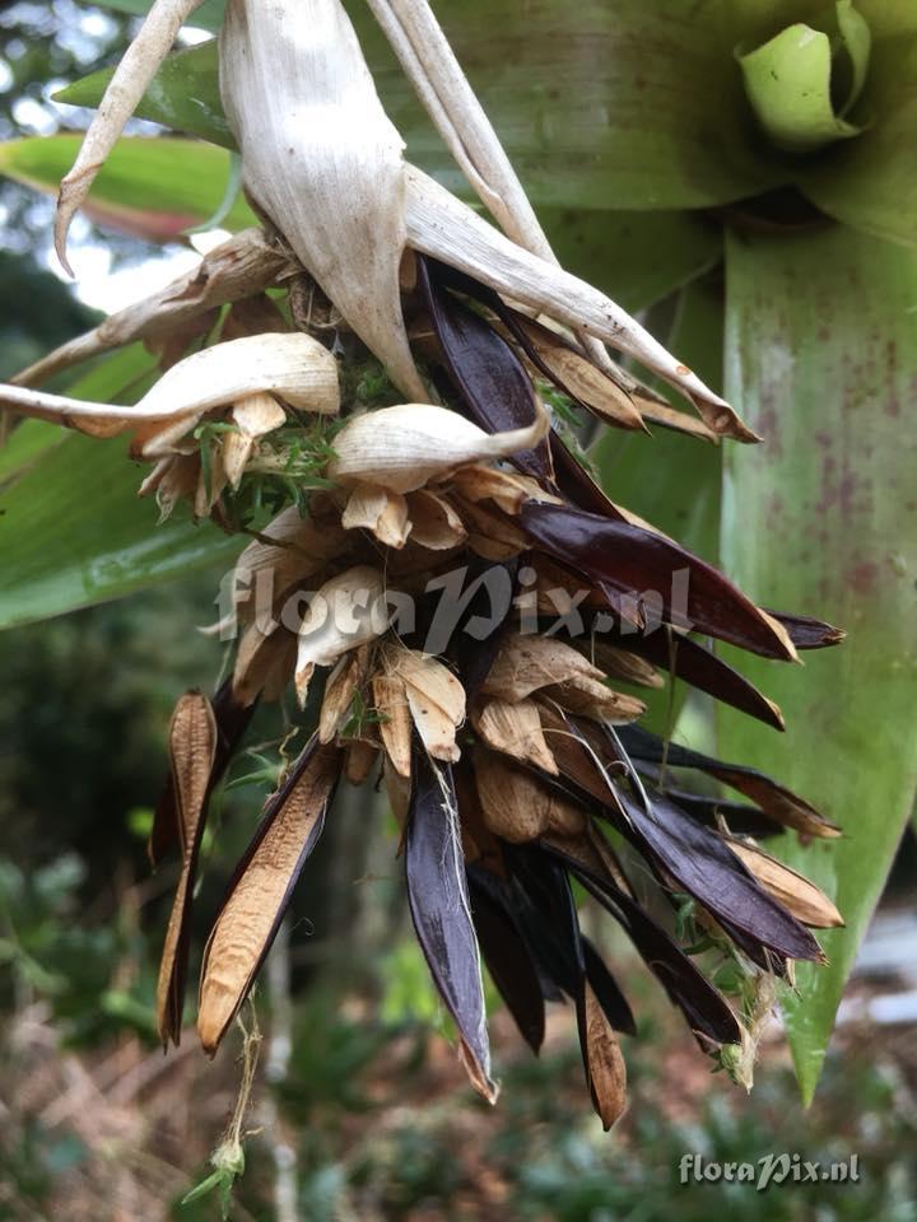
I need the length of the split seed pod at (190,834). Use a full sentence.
The length of the split seed pod at (190,834) is about 4.4 cm.

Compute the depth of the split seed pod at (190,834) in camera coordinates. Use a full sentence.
From where the picture was taken, the split seed pod at (190,834) is about 20.7 cm away.

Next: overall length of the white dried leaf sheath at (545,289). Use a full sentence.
Physically, the white dried leaf sheath at (545,289) is about 4.8 cm in length.

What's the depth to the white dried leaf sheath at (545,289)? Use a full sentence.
Along the camera's viewing axis, the white dried leaf sheath at (545,289) is 19.2 cm out.

